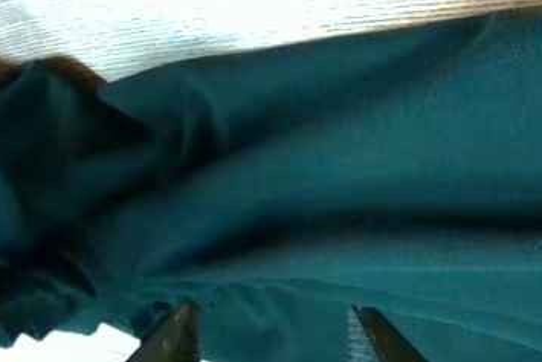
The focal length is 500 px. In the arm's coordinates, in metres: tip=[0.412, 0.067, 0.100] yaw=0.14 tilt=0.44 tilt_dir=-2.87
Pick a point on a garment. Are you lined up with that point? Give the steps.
Garment: pixel (492, 176)
Spot straight below the gripper: (406, 126)
Offset right in the picture ~ 0.031 m
Offset up in the picture ~ -0.014 m
Picture right, in the arm's axes = (cos(yaw), sin(yaw)) = (cos(0.14), sin(0.14)) = (0.990, 0.140)
Picture up, in the arm's axes = (-sin(yaw), cos(yaw)) = (-0.140, 0.990)
Move = offset right * picture right + offset up * picture up = 0.031 * (0.990, 0.140) + (-0.014) * (-0.140, 0.990) = (0.033, -0.010) m
Goal = tip + move = (0.412, 0.067) + (0.033, -0.010) = (0.445, 0.057) m
Distance to move = sqrt(0.033**2 + (-0.010)**2) = 0.034 m
Lined up (within 0.02 m)? 0.034 >= 0.02, so no
